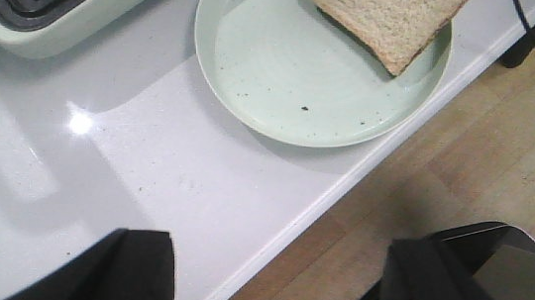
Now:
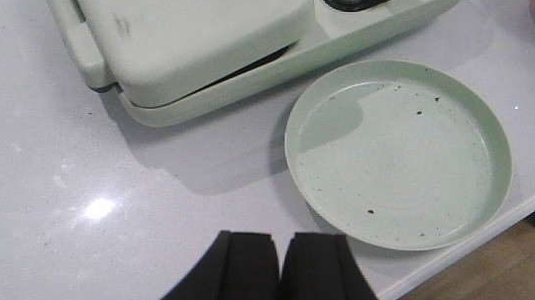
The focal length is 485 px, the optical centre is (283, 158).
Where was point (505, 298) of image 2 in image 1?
[482, 143]
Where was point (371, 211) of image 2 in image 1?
[304, 108]
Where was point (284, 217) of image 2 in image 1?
[213, 131]
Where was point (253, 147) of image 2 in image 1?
[165, 57]
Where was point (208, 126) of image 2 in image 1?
[110, 42]
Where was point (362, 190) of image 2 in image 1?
[292, 86]
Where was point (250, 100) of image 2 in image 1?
[152, 2]
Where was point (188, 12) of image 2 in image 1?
out of view
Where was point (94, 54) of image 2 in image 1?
out of view
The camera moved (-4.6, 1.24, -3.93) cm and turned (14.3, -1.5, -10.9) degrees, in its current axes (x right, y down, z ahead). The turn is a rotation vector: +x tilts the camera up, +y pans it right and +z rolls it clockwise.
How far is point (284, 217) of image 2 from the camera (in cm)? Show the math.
Match in image 1: (213, 131)
Lens distortion: small
With the camera's turn undone = (213, 131) rotated by (-14.3, 1.5, 10.9) degrees = (220, 241)
Disparity in x = 220 - 284 = -64 px
Pixels from centre = 220 - 283 = -63 px
Depth = (focal length × move right - pixels from centre × move ahead) / disparity = (485 × (-4.6) - (-63) × (-3.93)) / (-64) = (-2231 - 247.59) / (-64) = -2478.59 / (-64) = 38.7 cm
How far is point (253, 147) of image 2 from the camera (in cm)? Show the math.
Match in image 1: (165, 57)
Lens distortion: small
With the camera's turn undone = (165, 57) rotated by (-14.3, 1.5, 10.9) degrees = (190, 160)
Disparity in x = 190 - 253 = -63 px
Pixels from centre = 190 - 283 = -93 px
Depth = (focal length × move right - pixels from centre × move ahead) / disparity = (485 × (-4.6) - (-93) × (-3.93)) / (-63) = (-2231 - 365.49) / (-63) = -2596.49 / (-63) = 41.2 cm
